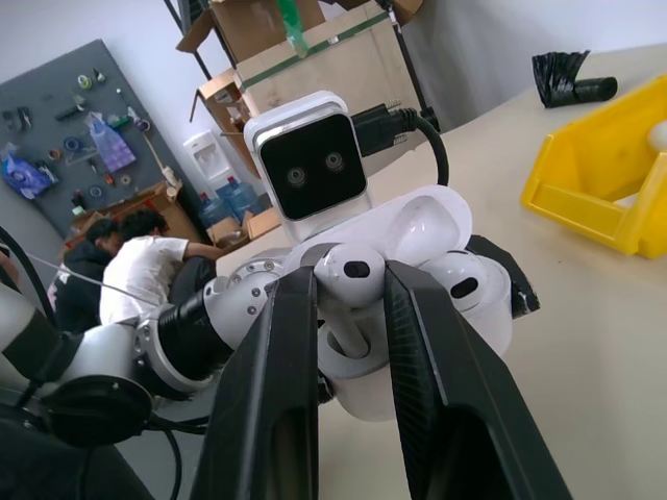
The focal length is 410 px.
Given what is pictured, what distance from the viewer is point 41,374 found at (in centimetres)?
25.7

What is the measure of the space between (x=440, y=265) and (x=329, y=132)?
9.4 cm

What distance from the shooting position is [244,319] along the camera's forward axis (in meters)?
0.26

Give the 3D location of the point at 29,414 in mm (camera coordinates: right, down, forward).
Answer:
(-187, 104, 253)

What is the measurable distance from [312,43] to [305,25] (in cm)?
8.6

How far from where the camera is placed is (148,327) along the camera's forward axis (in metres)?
0.28

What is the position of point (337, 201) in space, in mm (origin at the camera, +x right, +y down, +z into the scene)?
(4, -22, 193)

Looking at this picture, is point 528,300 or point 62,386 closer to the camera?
point 528,300

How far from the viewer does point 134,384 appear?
0.26 meters

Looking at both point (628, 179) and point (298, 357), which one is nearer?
point (298, 357)

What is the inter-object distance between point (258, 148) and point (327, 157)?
3.0 cm

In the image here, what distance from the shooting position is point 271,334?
68mm

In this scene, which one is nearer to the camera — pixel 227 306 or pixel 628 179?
pixel 227 306

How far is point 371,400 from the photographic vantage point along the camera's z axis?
0.11m

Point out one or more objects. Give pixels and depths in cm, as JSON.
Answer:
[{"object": "case", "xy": [474, 303], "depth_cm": 10.6}]

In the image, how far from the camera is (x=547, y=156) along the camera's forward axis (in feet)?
1.22

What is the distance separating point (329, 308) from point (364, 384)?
0.083 feet

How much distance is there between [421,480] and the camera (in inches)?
2.63
